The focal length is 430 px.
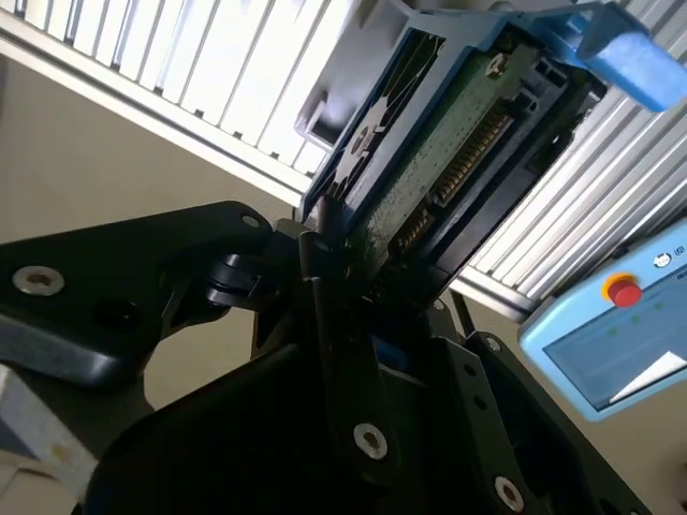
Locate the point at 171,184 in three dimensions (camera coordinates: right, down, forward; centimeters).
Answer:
(-52.7, -22.2, 131.2)

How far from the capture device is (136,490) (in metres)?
0.053

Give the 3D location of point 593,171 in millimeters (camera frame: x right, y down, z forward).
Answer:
(254, -85, 425)

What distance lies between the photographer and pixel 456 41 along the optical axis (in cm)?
12.4

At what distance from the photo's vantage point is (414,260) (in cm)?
11.3

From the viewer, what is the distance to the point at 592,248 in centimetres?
47.3

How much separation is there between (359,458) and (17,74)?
4.935 ft

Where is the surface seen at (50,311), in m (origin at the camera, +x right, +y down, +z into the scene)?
(-0.044, 0.009, 0.064)

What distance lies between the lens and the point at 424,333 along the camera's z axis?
0.115 m

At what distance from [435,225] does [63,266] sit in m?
0.081

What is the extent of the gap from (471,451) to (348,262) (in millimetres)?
65

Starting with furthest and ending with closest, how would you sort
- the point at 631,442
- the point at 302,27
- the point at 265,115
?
the point at 631,442, the point at 265,115, the point at 302,27

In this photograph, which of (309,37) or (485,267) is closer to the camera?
(309,37)

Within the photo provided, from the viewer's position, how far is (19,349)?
0.062m

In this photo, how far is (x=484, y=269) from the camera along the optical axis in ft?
1.622

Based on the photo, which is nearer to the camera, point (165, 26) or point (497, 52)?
point (497, 52)

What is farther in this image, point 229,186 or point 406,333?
point 229,186

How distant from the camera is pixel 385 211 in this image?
0.415ft

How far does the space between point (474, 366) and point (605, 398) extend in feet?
1.884

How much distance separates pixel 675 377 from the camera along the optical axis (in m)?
0.526

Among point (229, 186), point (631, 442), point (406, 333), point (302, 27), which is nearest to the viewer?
point (406, 333)

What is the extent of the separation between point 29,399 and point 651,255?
0.530 m

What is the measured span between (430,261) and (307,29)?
0.332 metres
